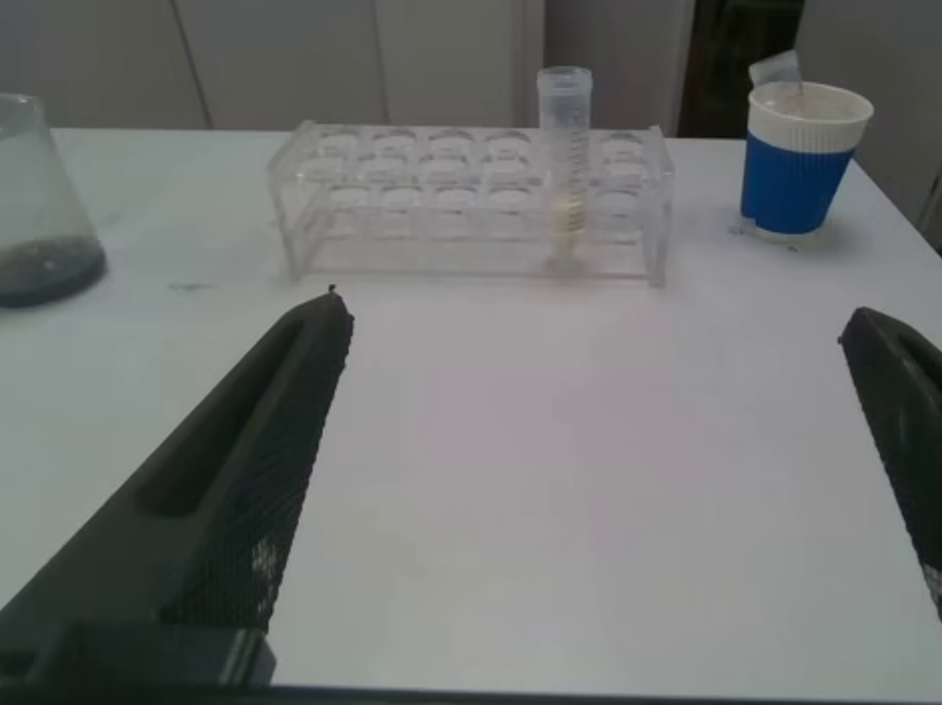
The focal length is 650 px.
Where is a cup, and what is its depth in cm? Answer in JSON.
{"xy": [808, 117], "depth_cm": 43.5}
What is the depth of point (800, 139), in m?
0.406
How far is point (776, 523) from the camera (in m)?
0.277
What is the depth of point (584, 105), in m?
0.364
